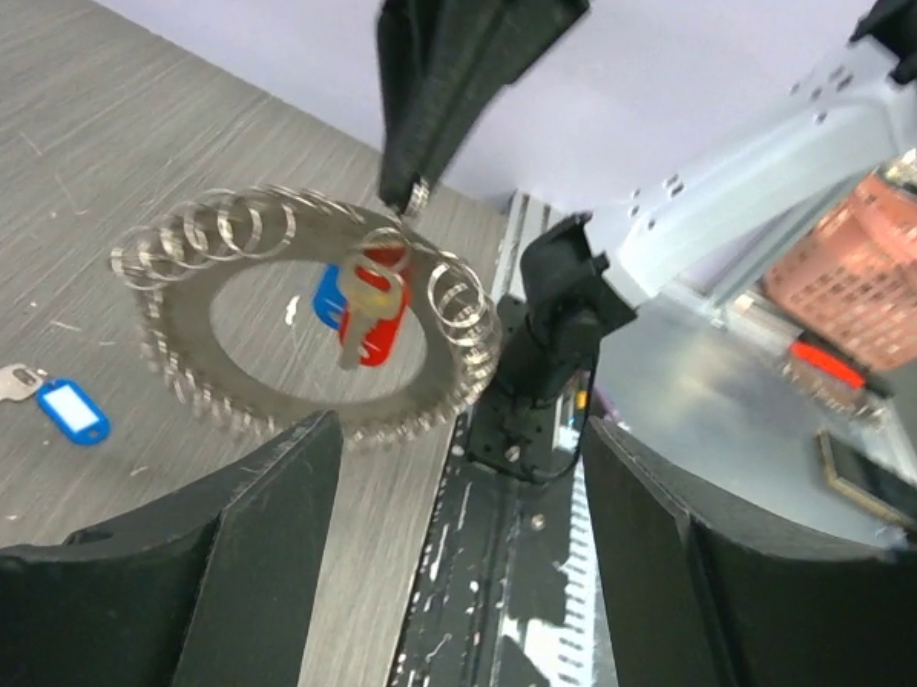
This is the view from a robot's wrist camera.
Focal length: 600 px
**Question:** How far into the scene is the red tag at pixel (377, 345), counting from the camera? A rough figure will do. Write numbers in words.
**Answer:** Two hundred twenty-four millimetres

**Question:** How far past the fingertips, in the pointing direction, is the blue-tagged key at pixel (63, 401)? A rough figure will do. Write numbers in words.
**Answer:** One hundred eighteen millimetres

**Question:** How much distance separates the camera from the bare key at pixel (373, 304)? A rough figure will do. Write numbers in words.
**Answer:** Two hundred ten millimetres

